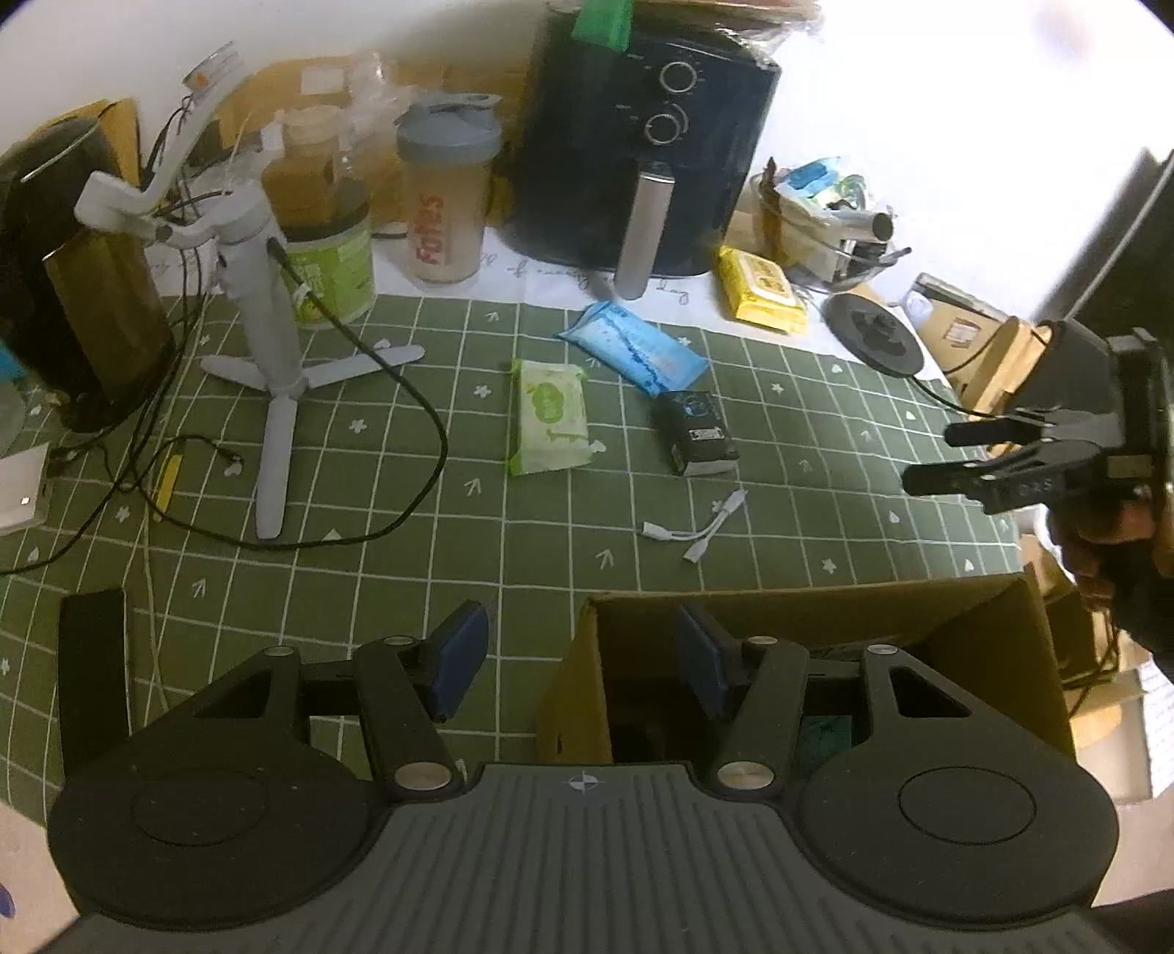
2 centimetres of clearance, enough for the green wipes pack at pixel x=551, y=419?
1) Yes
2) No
2
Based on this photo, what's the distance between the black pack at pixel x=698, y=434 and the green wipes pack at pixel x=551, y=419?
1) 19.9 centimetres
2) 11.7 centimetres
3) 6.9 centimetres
2
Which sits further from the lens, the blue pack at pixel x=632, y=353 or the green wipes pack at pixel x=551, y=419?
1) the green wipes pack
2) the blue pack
2
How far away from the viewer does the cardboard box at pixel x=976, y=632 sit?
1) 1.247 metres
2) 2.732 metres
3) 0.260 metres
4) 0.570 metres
3
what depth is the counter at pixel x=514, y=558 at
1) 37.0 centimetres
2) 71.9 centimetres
1
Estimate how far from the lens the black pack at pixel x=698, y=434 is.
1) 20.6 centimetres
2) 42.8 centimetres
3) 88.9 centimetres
2
